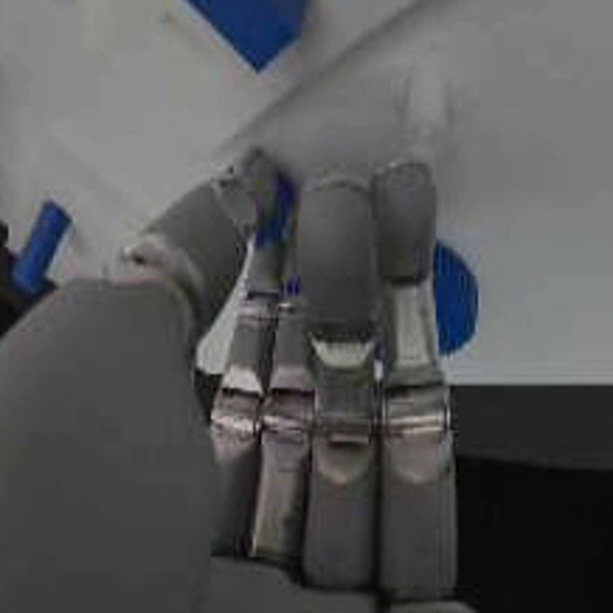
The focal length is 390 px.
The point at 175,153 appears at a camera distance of 13.4 centimetres.
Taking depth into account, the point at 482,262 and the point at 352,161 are 5.7 centimetres apart.
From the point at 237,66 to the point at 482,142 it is 6.7 centimetres.
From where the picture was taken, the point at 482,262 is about 13.7 centimetres away.
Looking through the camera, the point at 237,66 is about 9.2 centimetres away.
